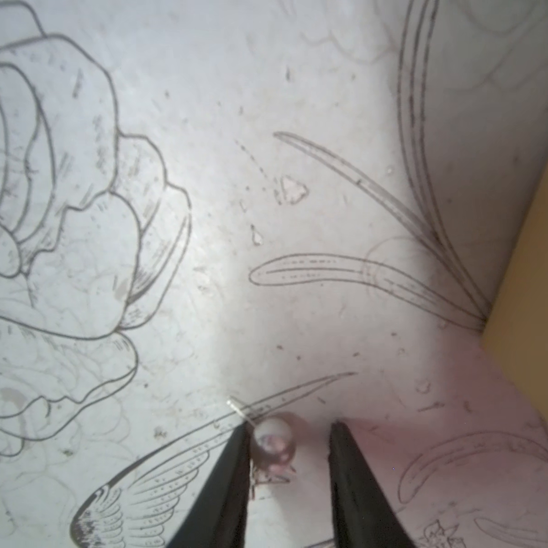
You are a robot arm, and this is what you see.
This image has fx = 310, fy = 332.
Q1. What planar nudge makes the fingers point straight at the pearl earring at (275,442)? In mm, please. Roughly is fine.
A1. Needs 5 millimeters left and 1 millimeter up to point at the pearl earring at (275,442).

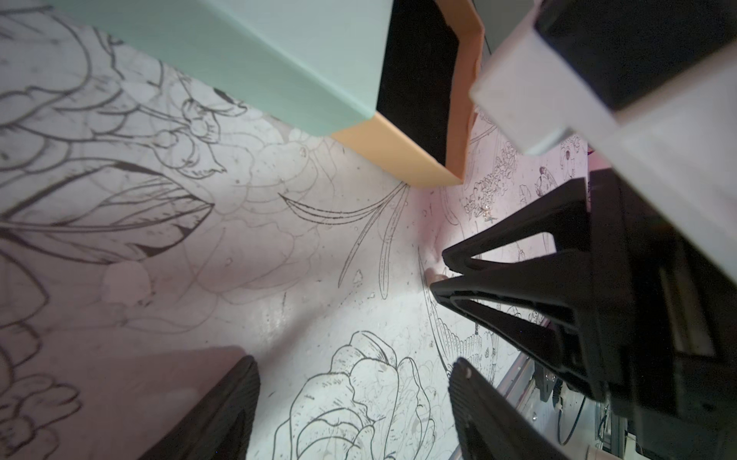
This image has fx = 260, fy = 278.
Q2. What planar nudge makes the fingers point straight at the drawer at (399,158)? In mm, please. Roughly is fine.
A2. Needs 20 millimeters right and 60 millimeters up to point at the drawer at (399,158).

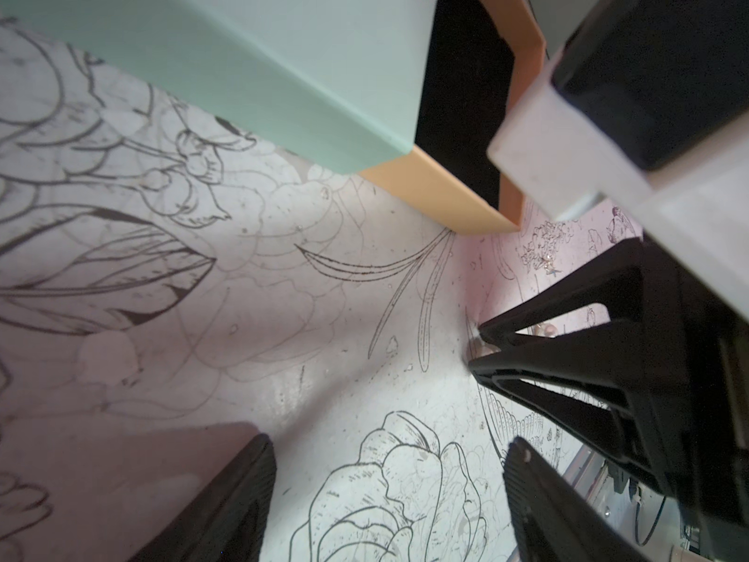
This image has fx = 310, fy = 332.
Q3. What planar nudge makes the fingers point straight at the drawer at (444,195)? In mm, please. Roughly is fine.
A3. Needs 19 millimeters right and 61 millimeters up to point at the drawer at (444,195).

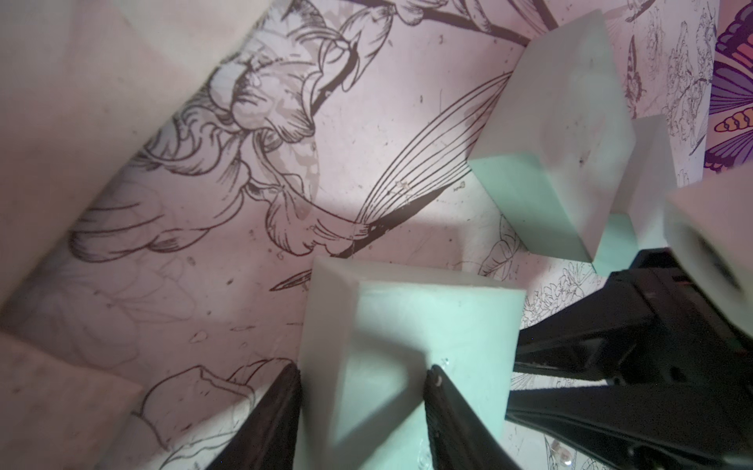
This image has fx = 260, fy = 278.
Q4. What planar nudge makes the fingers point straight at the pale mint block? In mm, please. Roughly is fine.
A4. Needs 86 millimeters right and 59 millimeters up to point at the pale mint block.

